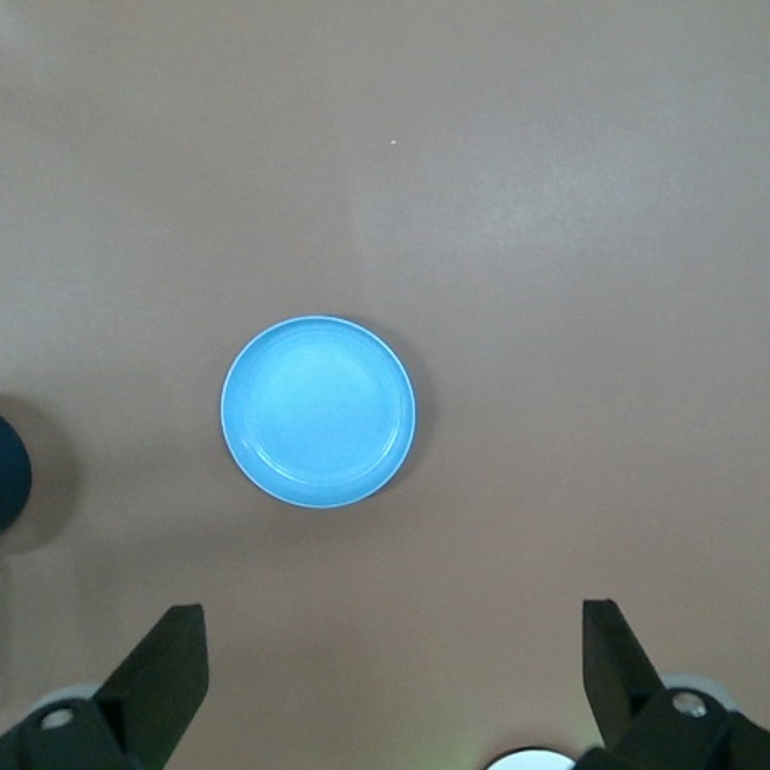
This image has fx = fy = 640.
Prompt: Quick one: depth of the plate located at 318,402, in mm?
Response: Depth: 656 mm.

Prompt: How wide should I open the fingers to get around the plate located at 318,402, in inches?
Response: Close to 8 in.

